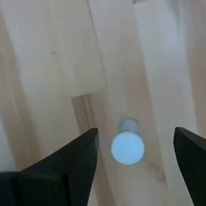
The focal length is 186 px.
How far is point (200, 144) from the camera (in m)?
0.080
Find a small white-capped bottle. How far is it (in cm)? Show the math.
Location: (128, 148)
Endpoints: (112, 142), (143, 142)
Size in the image = 143 - 112 = 31 px
Physical size ~ 2.5 cm
Distance = focal length * physical size / size in the image = 186 * 2.5 / 31 = 15.0 cm
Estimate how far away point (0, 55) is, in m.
0.207
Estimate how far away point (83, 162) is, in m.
0.076
